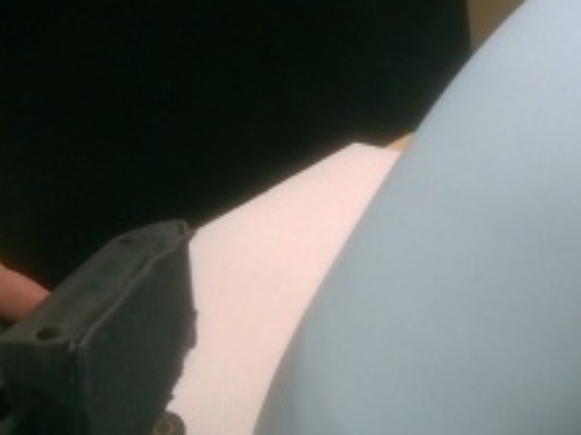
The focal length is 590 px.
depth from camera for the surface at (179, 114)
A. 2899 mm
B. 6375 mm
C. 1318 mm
C
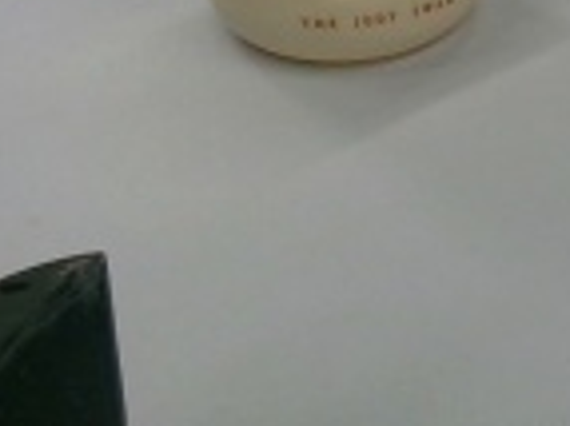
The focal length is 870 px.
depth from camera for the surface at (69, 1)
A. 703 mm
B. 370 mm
B
